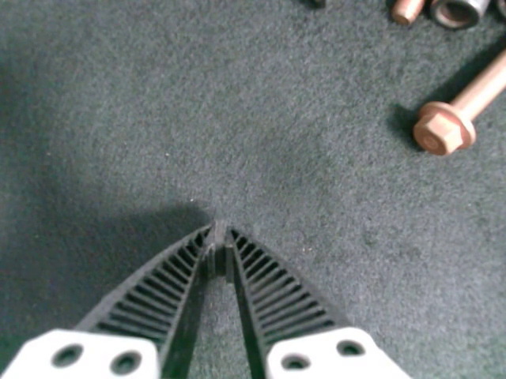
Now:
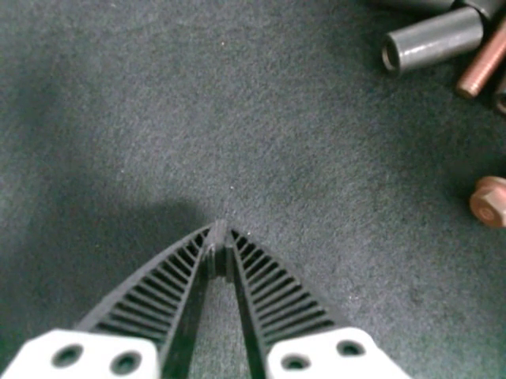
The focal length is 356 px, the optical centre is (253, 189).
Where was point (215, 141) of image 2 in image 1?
[143, 107]
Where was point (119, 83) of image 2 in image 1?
[31, 58]
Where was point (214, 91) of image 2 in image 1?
[134, 53]
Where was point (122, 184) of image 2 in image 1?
[52, 167]
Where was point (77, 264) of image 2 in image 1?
[20, 257]
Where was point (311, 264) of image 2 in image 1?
[261, 222]
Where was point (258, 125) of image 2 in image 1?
[186, 83]
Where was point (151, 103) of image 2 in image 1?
[68, 75]
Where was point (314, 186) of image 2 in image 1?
[253, 141]
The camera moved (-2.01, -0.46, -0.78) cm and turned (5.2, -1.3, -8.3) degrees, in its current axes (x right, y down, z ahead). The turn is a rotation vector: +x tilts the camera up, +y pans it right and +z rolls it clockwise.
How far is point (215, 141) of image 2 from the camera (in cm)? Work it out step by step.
In image 1: (143, 107)
Lens distortion: small
Without the rotation = (143, 107) rotated by (-5.2, 1.3, 8.3) degrees = (164, 127)
Shift in x = 164 - 215 = -51 px
Pixels from centre = 164 - 253 = -89 px
Depth = (focal length * move right - pixels from centre * move ahead) / shift = (356 * (-2.01) - (-89) * (-0.78)) / (-51) = (-715.56 - 69.42) / (-51) = -784.98 / (-51) = 15.4 cm
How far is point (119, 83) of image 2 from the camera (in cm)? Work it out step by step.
In image 1: (31, 58)
Lens distortion: small
Without the rotation = (31, 58) rotated by (-5.2, 1.3, 8.3) degrees = (67, 67)
Shift in x = 67 - 119 = -52 px
Pixels from centre = 67 - 253 = -186 px
Depth = (focal length * move right - pixels from centre * move ahead) / shift = (356 * (-2.01) - (-186) * (-0.78)) / (-52) = (-715.56 - 145.08) / (-52) = -860.64 / (-52) = 16.6 cm
